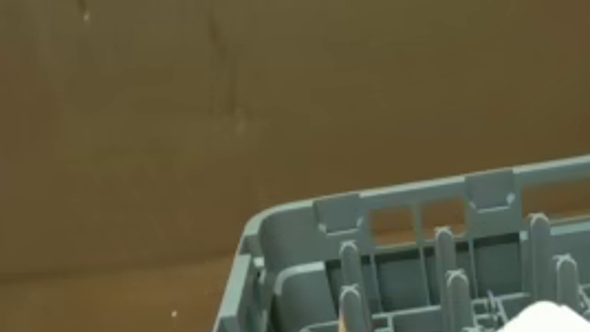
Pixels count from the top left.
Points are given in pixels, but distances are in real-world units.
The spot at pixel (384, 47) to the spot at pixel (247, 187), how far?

~16.8 centimeters

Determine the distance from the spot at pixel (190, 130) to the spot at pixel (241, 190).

~6.6 centimeters

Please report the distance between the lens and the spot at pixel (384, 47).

~57.5 centimeters

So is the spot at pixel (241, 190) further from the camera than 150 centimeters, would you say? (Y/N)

N

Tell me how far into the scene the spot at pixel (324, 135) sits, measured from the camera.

~60.6 centimeters

